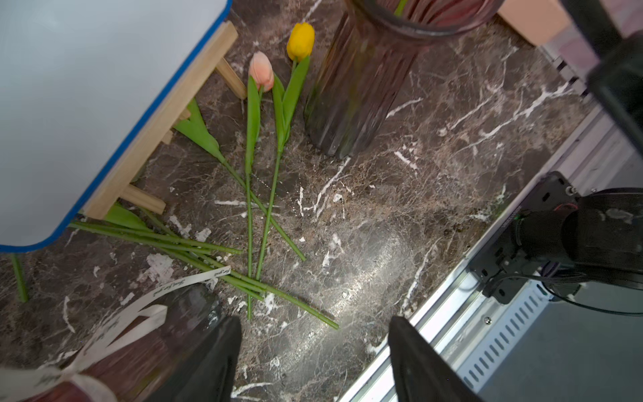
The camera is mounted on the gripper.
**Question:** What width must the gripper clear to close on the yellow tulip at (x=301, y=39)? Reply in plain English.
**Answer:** About 1.3 inches.

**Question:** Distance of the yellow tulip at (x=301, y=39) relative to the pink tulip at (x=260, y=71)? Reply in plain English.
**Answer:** Roughly 2.8 inches.

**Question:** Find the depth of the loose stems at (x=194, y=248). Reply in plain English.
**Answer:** The loose stems at (x=194, y=248) sits about 11.5 inches away.

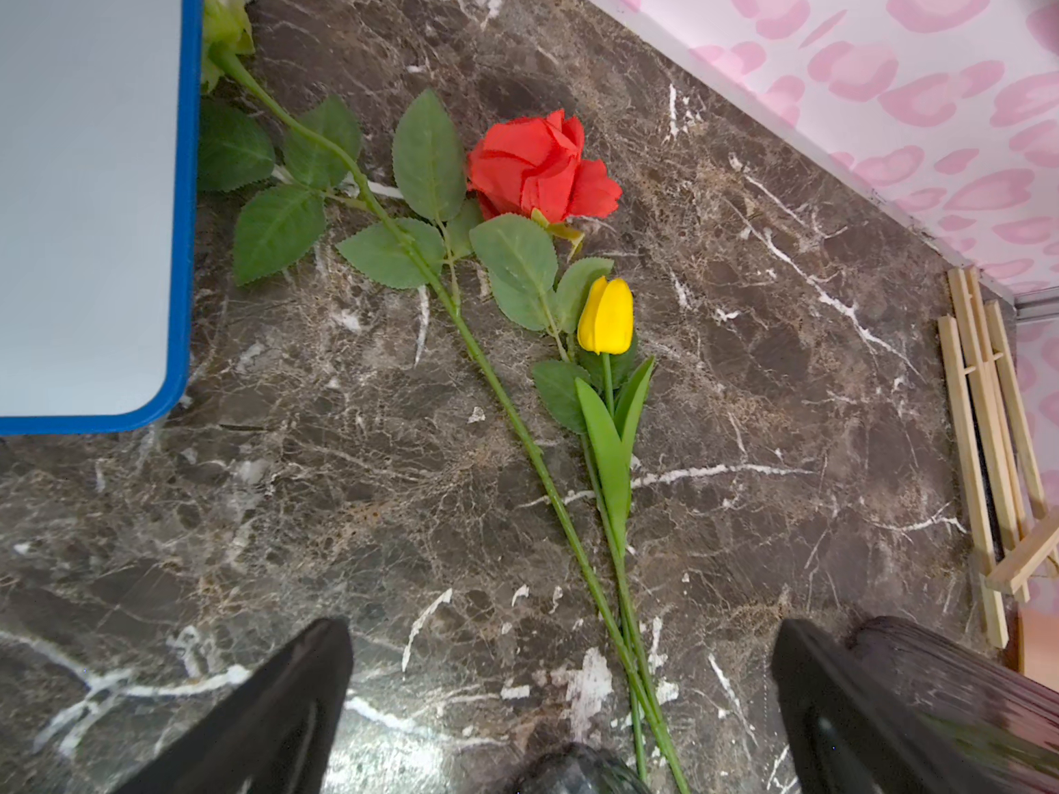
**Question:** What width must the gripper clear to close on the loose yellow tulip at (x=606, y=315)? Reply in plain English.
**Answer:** About 1.2 inches.

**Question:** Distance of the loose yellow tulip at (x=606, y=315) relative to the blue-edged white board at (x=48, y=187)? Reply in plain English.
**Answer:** Roughly 9.5 inches.

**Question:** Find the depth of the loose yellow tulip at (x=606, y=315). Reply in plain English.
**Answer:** The loose yellow tulip at (x=606, y=315) sits about 10.9 inches away.

